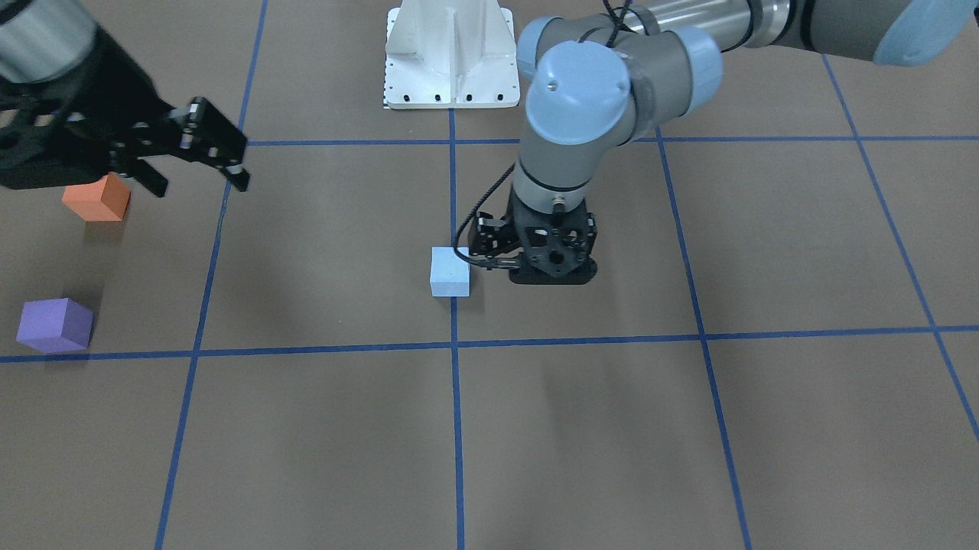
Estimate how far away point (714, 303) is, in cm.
88.4
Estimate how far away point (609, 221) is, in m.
0.941
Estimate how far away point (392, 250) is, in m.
0.894
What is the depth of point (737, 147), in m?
1.024
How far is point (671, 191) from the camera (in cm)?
97.4
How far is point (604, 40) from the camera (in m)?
0.497
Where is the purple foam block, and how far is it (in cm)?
(47, 325), 75.3 cm
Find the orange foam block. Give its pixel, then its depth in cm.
(105, 198), 85.9 cm
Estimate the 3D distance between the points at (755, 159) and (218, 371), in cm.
101.6
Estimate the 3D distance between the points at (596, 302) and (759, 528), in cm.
39.5
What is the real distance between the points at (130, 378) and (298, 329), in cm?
24.7
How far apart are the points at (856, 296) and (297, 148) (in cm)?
101.8
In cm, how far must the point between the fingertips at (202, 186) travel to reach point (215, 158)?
7.4
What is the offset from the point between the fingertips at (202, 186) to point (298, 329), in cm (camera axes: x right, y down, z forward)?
-1.2, 17.4, 30.1
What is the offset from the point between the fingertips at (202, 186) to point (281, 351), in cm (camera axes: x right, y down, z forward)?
-3.2, 20.7, 28.2
